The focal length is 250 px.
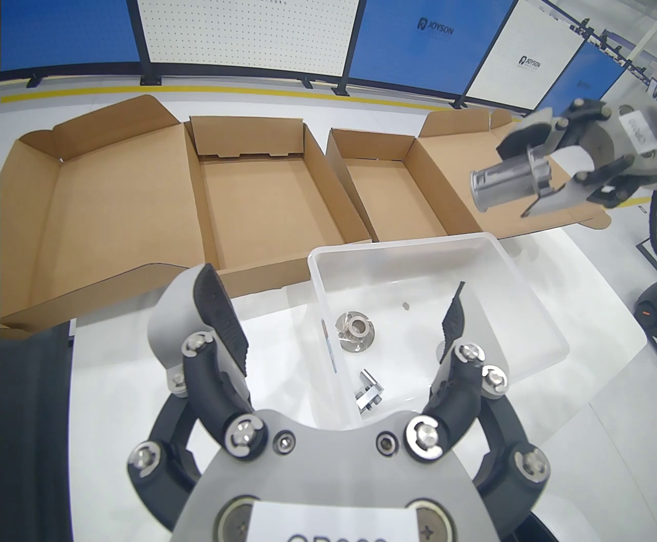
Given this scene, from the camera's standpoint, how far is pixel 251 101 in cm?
155.7

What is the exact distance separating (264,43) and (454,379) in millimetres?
2150

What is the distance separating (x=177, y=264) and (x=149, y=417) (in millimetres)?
166

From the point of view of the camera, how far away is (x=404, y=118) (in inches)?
76.59

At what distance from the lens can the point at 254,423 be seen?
6.2 centimetres

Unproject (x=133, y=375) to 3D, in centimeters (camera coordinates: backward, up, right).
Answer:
(-26.6, -11.6, -21.7)

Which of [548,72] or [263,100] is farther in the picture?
[548,72]

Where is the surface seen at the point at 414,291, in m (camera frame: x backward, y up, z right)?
(-0.402, -0.031, 0.145)

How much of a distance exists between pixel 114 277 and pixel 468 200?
1.801 feet

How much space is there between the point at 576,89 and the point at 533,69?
1.062 meters

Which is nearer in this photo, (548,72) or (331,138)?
(331,138)

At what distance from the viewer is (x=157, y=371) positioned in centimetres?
27.3

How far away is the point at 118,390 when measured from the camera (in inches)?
10.05

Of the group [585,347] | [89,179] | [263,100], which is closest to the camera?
[89,179]

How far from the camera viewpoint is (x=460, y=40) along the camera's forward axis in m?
1.776

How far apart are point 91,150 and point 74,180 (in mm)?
67

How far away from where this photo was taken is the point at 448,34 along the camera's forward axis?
67.17 inches

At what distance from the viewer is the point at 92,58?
1.227 metres

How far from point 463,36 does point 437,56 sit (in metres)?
0.219

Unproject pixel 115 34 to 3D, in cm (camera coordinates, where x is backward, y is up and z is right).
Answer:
(-117.5, 129.7, -114.8)

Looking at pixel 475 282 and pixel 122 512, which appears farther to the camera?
pixel 475 282

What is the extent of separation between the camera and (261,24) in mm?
1415

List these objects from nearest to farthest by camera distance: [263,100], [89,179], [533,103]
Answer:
1. [89,179]
2. [263,100]
3. [533,103]
